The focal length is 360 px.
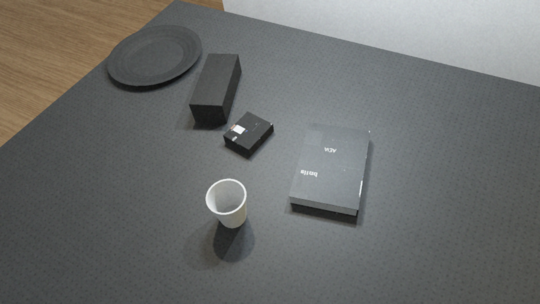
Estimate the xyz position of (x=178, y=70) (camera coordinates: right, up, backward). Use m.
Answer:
(-0.241, 0.213, -0.954)

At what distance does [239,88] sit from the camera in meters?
0.912

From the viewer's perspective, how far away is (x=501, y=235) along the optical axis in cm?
62.6

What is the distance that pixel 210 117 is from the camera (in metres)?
0.834

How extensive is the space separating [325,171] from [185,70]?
18.70 inches

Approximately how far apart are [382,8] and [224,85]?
62.6cm

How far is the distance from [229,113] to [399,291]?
515 mm

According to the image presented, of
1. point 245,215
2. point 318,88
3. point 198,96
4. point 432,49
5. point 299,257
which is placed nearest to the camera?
point 299,257

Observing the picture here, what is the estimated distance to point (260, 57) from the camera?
97.8cm

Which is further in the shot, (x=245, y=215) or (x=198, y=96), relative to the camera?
(x=198, y=96)

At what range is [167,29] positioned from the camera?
42.14 inches

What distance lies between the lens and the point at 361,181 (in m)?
0.684

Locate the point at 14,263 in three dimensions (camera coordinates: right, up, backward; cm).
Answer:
(-47.7, -20.7, -67.8)

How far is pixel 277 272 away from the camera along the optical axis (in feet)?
2.043

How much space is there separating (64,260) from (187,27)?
0.728m

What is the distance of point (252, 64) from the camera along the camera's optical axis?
3.158 feet

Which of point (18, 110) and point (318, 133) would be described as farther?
point (18, 110)

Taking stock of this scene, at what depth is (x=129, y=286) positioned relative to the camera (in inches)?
24.83

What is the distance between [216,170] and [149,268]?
22.9 cm

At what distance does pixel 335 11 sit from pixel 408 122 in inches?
23.77

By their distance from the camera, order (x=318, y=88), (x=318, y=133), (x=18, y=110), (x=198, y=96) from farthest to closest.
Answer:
1. (x=18, y=110)
2. (x=318, y=88)
3. (x=198, y=96)
4. (x=318, y=133)

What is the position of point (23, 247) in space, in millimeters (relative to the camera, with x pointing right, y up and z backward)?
(-472, -182, -696)
